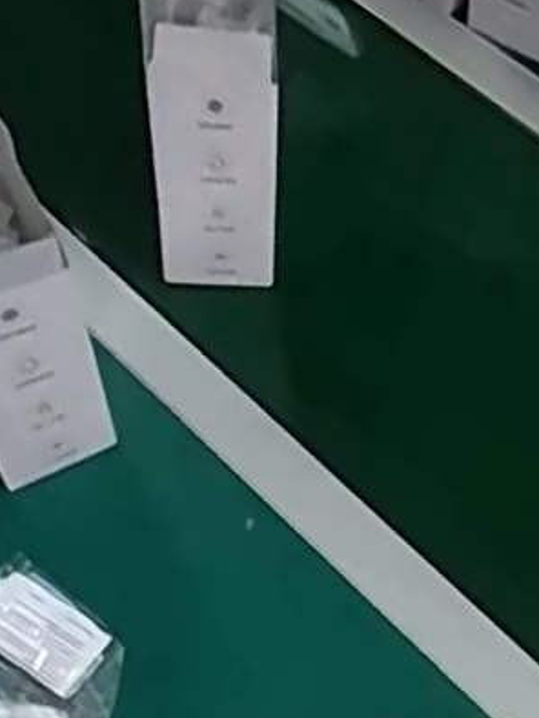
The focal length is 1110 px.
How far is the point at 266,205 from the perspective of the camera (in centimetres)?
68.5

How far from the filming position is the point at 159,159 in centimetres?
66.5

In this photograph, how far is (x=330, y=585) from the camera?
619 mm

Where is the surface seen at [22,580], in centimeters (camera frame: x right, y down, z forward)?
(-13.6, 12.2, 60.8)

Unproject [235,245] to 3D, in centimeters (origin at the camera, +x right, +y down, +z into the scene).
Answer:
(-2.0, -6.9, 71.6)

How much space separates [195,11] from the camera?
0.644 m

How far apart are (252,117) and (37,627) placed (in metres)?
0.302

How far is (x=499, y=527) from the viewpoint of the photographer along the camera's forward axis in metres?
0.835

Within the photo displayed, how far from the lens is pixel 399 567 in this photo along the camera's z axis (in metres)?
0.625

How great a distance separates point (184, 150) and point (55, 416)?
169 millimetres

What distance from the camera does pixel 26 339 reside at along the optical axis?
564 millimetres

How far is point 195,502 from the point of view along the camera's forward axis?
640mm

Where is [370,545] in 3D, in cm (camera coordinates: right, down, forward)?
(5.8, 10.8, 63.2)

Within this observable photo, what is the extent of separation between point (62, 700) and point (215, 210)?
306 millimetres

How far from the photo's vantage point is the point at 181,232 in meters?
0.708
